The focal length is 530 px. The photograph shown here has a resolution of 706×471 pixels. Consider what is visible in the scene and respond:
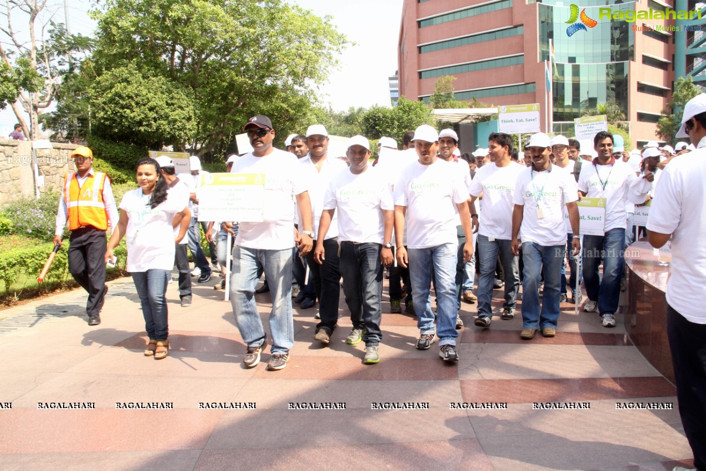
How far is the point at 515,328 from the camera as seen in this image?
18.6ft

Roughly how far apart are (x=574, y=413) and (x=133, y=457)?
2777 millimetres

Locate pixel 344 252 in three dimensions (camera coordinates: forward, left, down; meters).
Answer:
(4.86, 0.08, 0.15)

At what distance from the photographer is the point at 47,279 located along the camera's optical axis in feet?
25.0

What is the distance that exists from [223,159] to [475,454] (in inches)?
1073

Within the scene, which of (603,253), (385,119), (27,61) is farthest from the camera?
(385,119)

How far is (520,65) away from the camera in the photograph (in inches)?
2376

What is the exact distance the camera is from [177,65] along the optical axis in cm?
2462

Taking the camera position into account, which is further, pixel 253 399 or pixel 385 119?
pixel 385 119

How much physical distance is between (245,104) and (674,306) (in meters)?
25.0

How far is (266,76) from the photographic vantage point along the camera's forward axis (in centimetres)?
2450

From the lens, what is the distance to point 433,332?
5051 millimetres

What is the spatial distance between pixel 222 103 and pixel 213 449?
78.6 feet

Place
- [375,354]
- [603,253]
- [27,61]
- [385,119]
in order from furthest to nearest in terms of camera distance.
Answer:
1. [385,119]
2. [27,61]
3. [603,253]
4. [375,354]

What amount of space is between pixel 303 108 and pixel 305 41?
338 centimetres

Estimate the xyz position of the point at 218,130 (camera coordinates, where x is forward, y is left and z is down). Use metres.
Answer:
(26.14, 6.58, -5.14)

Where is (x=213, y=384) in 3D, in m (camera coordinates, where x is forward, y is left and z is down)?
(4.17, 1.09, 1.16)

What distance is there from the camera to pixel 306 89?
26250 mm

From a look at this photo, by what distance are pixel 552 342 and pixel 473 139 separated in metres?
43.8

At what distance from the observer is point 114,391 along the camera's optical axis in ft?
13.3

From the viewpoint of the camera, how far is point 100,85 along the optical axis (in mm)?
21328

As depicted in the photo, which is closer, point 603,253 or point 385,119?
point 603,253
